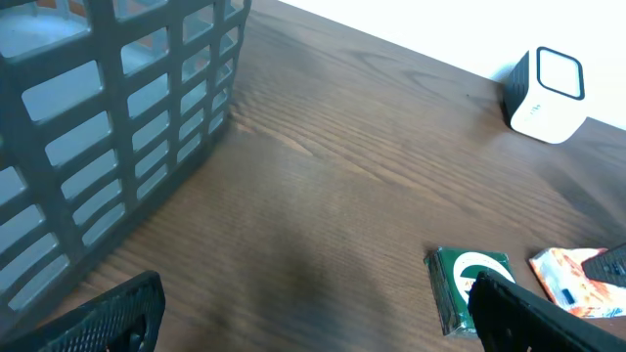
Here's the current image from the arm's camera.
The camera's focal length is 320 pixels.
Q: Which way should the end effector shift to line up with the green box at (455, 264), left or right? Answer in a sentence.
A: Compared with the jaws, the green box at (455, 264) is off to the right.
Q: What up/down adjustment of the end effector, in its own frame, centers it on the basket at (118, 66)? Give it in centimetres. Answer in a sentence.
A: The up/down move of the end effector in its own frame that lines it up with the basket at (118, 66) is 5.7 centimetres up.
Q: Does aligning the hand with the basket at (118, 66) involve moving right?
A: No
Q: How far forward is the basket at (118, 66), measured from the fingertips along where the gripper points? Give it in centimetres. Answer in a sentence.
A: Moving straight along its axis, the tool tip reaches the level of the basket at (118, 66) after 5.4 centimetres.
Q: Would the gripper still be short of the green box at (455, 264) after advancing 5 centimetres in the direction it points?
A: Yes
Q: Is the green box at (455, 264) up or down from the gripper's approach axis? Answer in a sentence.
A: To aim directly at the green box at (455, 264), the end effector must shift, in its own frame, down.
